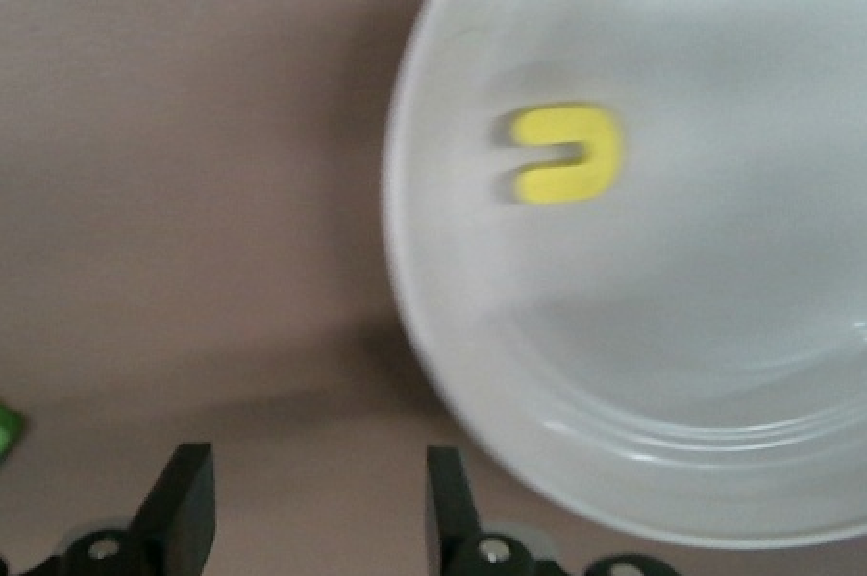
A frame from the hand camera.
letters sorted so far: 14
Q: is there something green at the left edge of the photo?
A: yes, a bit of something green pokes in at the left edge.
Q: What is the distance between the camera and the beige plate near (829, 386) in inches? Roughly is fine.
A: 8
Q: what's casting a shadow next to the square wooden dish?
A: the dish isn't square or wooden, it's a round, whitish one with a smooth shiny surface.
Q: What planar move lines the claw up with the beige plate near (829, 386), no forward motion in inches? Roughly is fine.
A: 5 to the right / 0 up
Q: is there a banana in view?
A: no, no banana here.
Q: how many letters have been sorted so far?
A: 14 letters
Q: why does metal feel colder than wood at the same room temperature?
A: metal conducts heat away from your skin faster than wood does.
